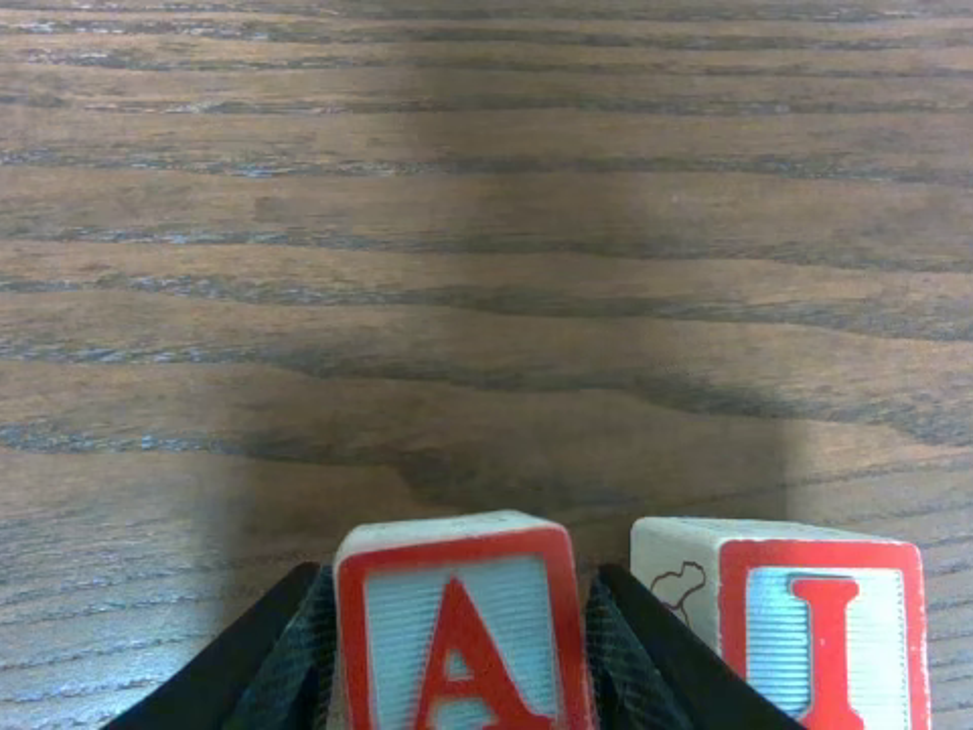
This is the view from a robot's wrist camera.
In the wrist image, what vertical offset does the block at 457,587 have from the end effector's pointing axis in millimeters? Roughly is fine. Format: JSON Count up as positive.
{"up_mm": 13}
